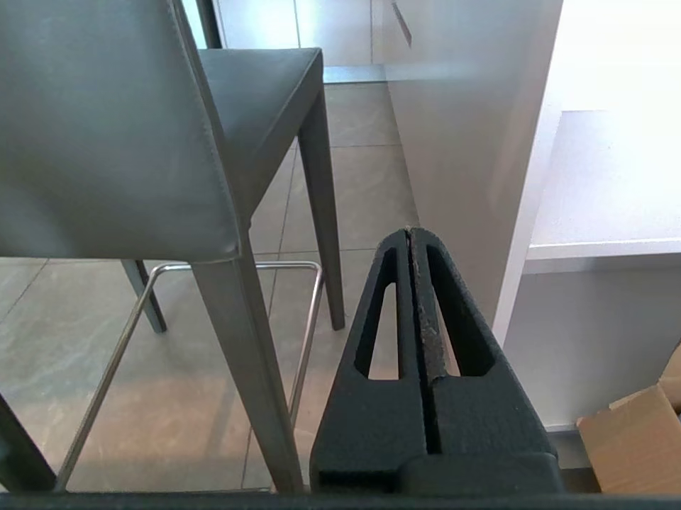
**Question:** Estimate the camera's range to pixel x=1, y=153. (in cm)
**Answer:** about 30 cm

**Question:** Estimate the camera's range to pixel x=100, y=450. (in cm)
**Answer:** about 80 cm

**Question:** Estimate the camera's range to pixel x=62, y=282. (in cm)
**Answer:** about 114 cm

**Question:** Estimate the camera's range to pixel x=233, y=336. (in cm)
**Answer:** about 39 cm

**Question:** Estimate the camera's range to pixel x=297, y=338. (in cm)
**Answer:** about 96 cm

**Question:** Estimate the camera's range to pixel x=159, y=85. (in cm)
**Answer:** about 26 cm

